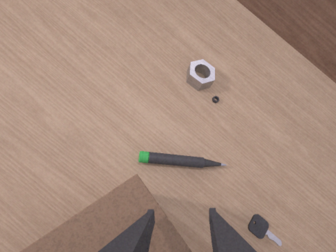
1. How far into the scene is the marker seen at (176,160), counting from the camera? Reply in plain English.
The depth is 27.3 cm.
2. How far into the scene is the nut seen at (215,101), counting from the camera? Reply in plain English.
The depth is 33.0 cm.
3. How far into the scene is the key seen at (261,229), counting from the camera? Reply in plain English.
The depth is 26.8 cm.
